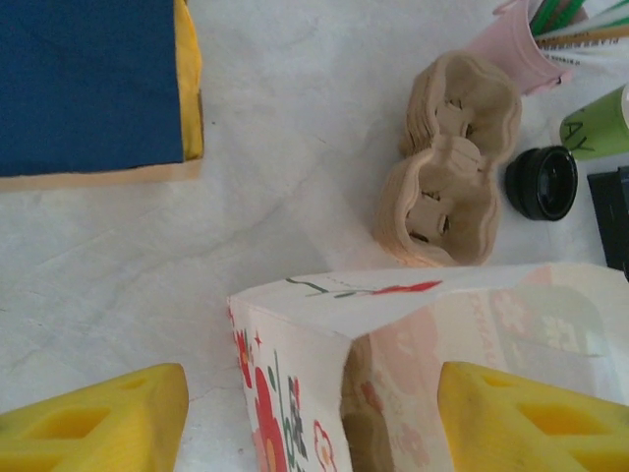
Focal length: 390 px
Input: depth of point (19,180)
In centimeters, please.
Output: About 28.5 cm.
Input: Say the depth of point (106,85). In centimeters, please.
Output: 30.1 cm or so.
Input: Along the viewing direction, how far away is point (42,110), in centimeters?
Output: The camera is 28.0 cm from point (42,110).
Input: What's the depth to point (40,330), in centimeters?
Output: I'd estimate 29.8 cm.
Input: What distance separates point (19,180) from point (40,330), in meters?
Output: Around 0.116 m.
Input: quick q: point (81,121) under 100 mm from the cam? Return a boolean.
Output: False
